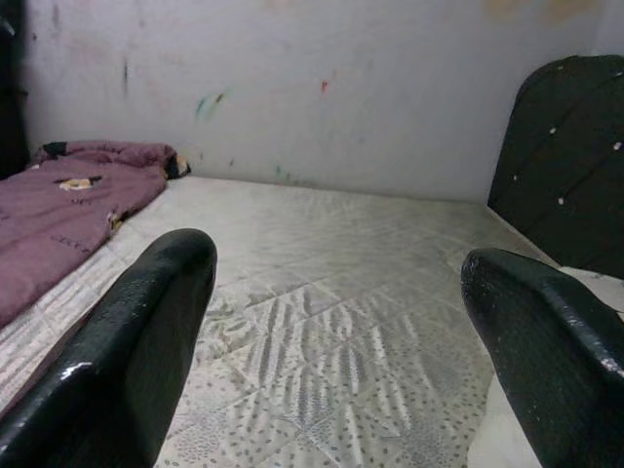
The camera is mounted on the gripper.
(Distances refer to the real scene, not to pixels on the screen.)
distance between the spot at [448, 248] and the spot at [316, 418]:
0.754 m
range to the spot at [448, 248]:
1.168 m
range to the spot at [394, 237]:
1.205 m
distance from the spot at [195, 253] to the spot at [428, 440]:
0.571 m
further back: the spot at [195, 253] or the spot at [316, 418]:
the spot at [316, 418]
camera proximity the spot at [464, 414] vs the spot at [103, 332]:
the spot at [103, 332]
